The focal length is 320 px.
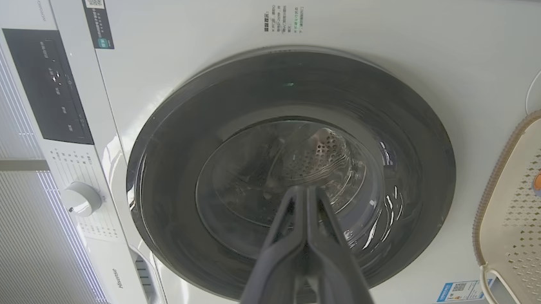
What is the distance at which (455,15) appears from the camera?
1.230 ft

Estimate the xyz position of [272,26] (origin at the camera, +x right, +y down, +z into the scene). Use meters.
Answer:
(0.002, -0.149, 0.386)

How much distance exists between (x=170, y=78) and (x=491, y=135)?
0.458 meters

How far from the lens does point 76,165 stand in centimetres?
48.1

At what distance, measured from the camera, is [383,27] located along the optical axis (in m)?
0.384

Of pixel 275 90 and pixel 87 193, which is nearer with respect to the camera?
pixel 275 90

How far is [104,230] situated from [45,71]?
26.1 cm

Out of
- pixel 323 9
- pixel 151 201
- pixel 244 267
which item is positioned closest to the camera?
pixel 323 9

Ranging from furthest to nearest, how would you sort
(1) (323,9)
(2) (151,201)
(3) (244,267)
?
(3) (244,267), (2) (151,201), (1) (323,9)

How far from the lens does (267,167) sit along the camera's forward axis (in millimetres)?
515

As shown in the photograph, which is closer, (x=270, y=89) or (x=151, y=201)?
(x=270, y=89)

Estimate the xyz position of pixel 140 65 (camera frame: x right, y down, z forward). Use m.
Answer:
(-0.159, -0.106, 0.410)

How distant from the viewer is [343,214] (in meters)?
0.575

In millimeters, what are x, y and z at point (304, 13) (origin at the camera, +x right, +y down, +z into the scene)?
(40, -162, 378)

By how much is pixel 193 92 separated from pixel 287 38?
0.424ft

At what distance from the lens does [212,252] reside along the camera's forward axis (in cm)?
54.3

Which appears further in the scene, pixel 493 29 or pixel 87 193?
pixel 87 193

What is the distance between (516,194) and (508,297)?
16.2 centimetres

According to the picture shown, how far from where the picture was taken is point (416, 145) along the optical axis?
0.412 m

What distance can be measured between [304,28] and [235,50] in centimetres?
8.8

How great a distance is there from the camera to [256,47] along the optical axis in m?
0.398

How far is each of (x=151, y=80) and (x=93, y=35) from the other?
7.8cm

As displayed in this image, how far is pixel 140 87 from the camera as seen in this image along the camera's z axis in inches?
16.66
